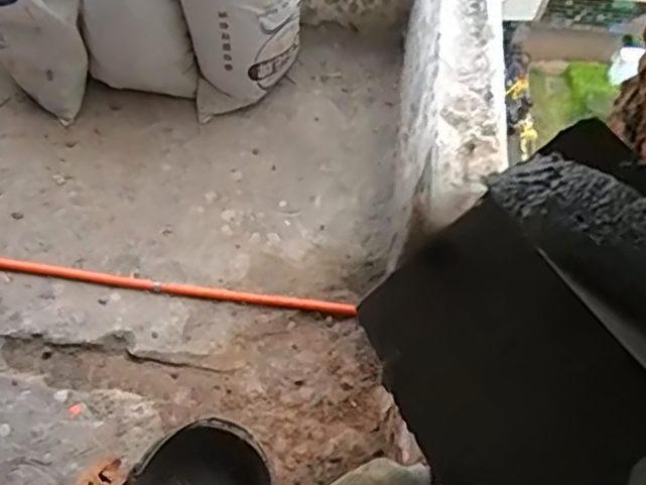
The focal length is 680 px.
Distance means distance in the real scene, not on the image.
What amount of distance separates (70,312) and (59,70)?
0.707 metres

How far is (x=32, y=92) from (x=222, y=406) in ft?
3.442

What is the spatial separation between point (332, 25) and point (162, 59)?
549 millimetres

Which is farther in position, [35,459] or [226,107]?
[226,107]

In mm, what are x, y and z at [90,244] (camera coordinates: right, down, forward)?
(-596, 5, 1672)

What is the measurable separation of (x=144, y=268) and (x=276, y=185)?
429mm

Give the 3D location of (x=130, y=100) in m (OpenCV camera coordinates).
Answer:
(-0.553, -0.410, 1.898)

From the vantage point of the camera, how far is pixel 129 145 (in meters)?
1.841

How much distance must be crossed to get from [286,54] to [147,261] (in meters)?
0.702

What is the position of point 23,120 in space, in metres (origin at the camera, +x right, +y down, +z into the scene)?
(-0.863, -0.354, 1.862)

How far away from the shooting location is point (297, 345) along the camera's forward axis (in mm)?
1601

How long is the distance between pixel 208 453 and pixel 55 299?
573 millimetres

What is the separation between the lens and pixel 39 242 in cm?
165.3

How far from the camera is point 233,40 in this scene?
1768 millimetres

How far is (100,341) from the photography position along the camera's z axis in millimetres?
1540

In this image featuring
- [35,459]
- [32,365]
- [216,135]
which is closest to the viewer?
[35,459]

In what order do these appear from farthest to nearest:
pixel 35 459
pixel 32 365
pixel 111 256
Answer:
pixel 111 256
pixel 32 365
pixel 35 459

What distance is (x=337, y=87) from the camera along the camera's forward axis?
80.34 inches

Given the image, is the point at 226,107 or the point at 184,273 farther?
the point at 226,107

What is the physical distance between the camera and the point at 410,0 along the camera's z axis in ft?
6.605

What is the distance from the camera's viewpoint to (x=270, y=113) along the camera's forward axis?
197.4cm

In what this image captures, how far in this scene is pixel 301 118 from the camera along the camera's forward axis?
1.970 m

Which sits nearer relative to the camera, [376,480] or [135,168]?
[376,480]
